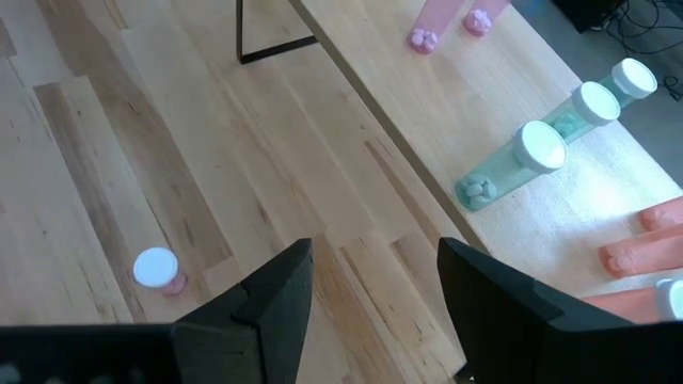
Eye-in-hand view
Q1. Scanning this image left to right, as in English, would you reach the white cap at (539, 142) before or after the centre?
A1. After.

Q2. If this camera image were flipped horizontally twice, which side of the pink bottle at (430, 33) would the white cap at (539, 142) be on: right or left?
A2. Right.

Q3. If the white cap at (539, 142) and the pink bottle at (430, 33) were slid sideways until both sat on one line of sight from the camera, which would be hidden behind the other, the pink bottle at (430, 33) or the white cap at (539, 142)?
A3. The pink bottle.

